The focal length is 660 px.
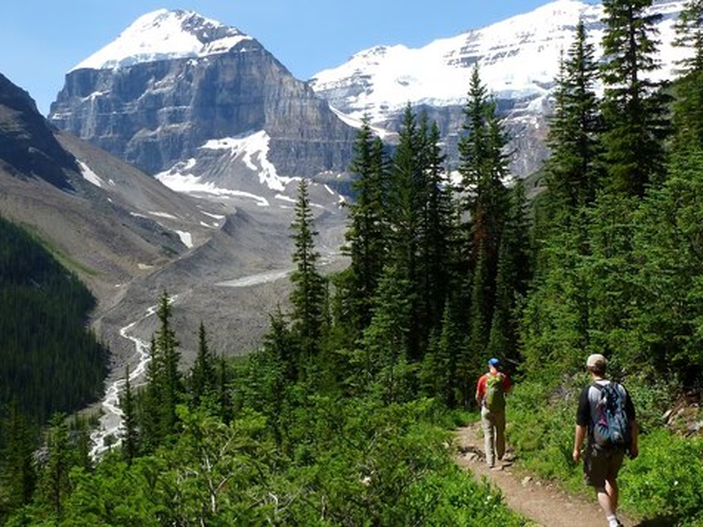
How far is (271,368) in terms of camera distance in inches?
1190

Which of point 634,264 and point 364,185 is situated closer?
point 634,264

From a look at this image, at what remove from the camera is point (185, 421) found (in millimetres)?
8358

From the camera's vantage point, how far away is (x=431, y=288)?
150ft

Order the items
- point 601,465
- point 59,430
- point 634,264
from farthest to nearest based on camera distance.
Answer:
point 59,430 → point 634,264 → point 601,465

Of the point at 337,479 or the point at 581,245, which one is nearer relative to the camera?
the point at 337,479

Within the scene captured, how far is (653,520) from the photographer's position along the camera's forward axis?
9.80 metres

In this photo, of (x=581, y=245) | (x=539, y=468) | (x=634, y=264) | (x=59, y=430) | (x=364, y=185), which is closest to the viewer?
(x=539, y=468)

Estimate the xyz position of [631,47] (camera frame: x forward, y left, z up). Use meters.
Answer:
(29.00, -12.57, 9.68)

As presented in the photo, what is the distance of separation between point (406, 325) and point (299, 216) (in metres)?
10.4

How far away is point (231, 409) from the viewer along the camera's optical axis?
130 feet

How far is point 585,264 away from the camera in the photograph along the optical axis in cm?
1763

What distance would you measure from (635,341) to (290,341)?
33.1 m

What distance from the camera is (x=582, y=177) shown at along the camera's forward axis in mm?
34284

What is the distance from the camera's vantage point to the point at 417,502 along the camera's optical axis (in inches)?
407

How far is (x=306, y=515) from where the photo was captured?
26.7 ft

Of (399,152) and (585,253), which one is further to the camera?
(399,152)

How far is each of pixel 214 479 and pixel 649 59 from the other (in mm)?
28091

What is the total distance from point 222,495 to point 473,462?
8.90 meters

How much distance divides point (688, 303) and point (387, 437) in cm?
787

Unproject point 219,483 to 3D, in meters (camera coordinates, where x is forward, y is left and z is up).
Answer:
(8.03, 1.60, -2.67)

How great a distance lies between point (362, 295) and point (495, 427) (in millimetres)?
28311

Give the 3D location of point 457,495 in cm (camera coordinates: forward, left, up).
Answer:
(1098, -178, -390)
